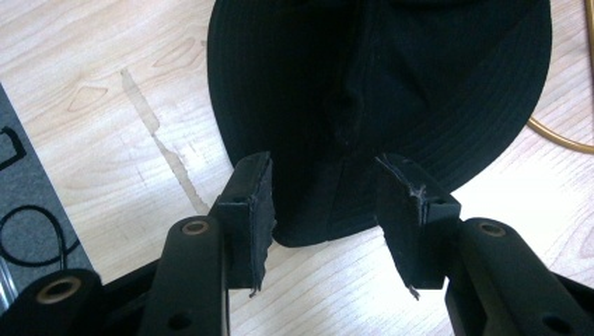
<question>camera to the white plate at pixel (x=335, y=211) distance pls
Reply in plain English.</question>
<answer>This image doesn't seem to have a white plate in it.</answer>
